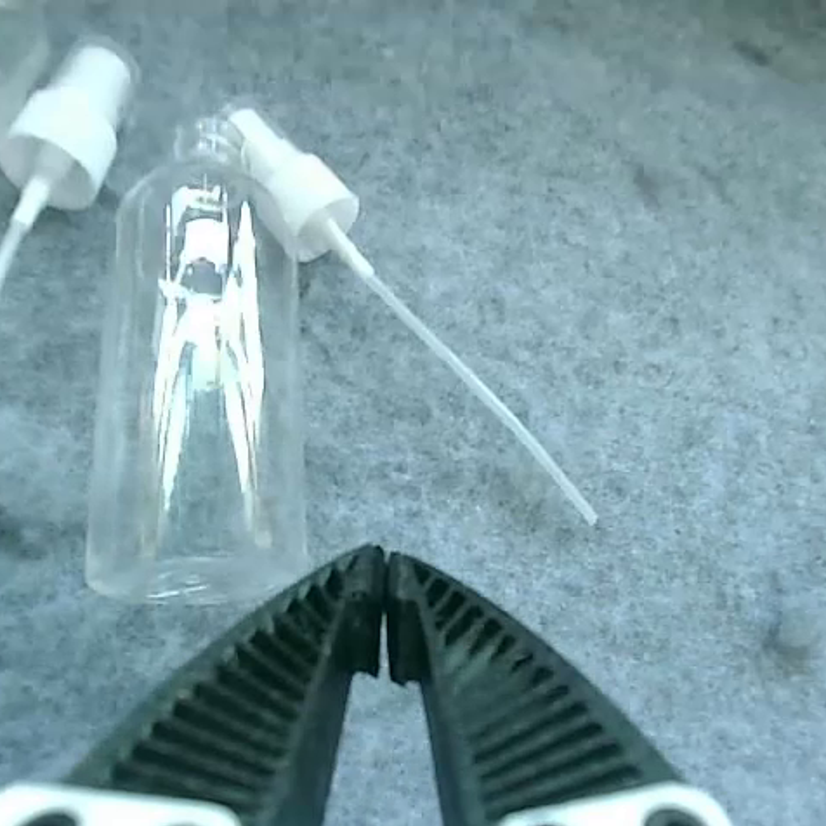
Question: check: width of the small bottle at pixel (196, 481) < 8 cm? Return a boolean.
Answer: True

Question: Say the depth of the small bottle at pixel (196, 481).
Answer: I'd estimate 18.0 cm.

